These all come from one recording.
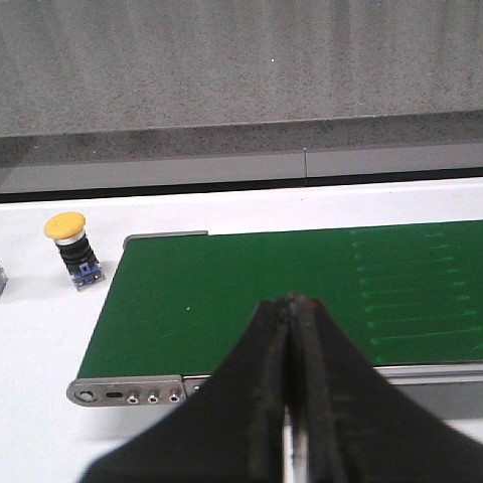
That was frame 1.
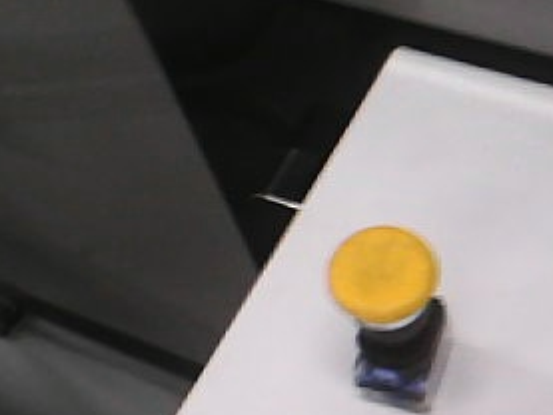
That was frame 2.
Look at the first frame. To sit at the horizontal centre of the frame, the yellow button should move right.
